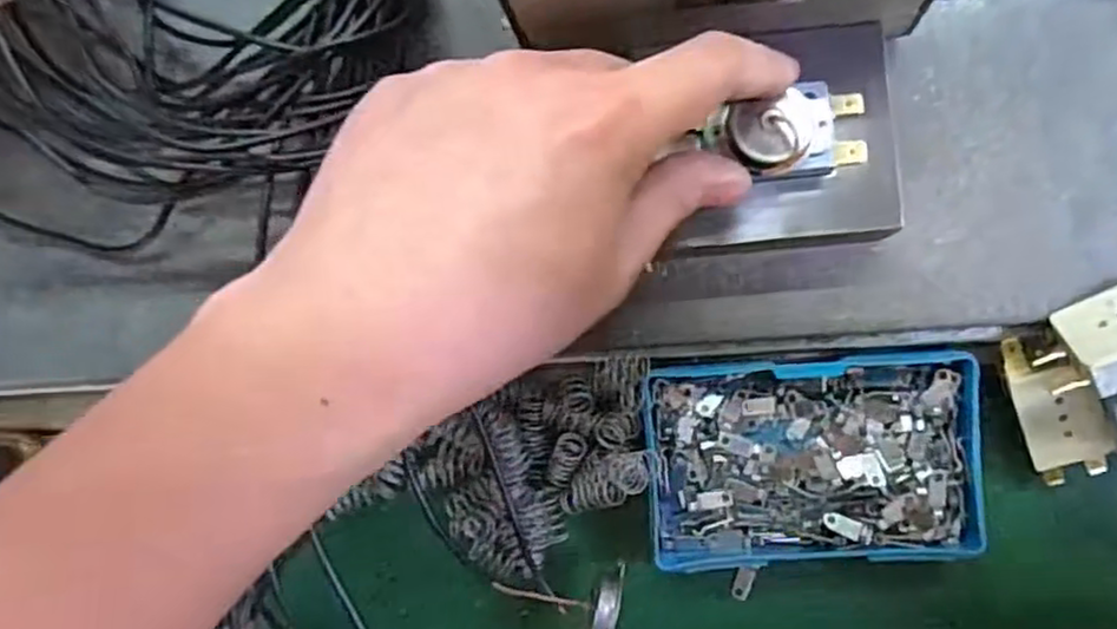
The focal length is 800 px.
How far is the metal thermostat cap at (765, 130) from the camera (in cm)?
23.7
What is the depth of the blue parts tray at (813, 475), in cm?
28.7
